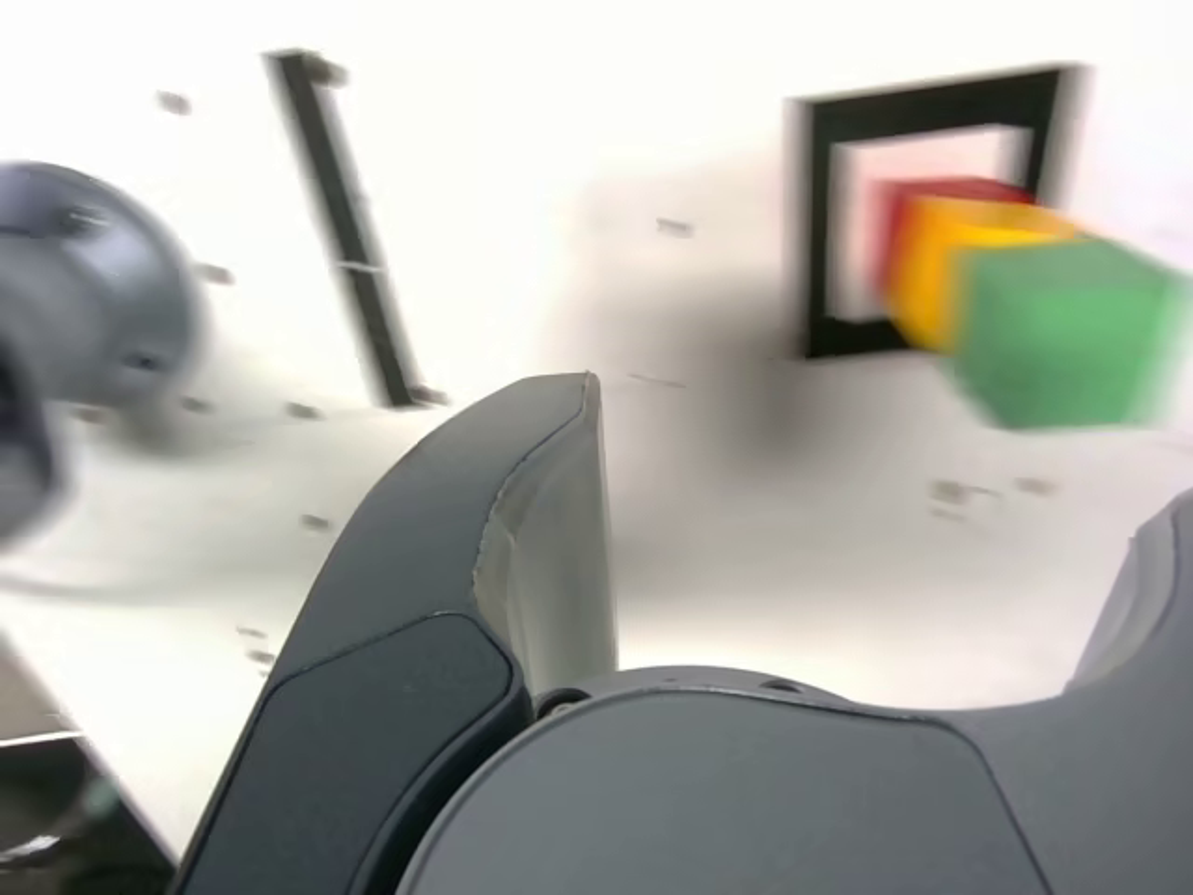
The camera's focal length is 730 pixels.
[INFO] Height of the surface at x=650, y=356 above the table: 0.0 centimetres.
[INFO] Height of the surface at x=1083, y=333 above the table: 12.5 centimetres.
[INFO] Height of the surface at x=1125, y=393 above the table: 12.8 centimetres.
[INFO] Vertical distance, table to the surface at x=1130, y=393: 12.8 centimetres.
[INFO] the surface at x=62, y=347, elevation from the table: 4.0 centimetres.
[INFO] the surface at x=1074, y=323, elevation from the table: 12.4 centimetres.
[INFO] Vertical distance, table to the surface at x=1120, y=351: 12.6 centimetres.
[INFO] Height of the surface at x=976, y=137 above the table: 0.0 centimetres.
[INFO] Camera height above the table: 29.3 centimetres.
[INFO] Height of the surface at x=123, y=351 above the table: 2.1 centimetres.
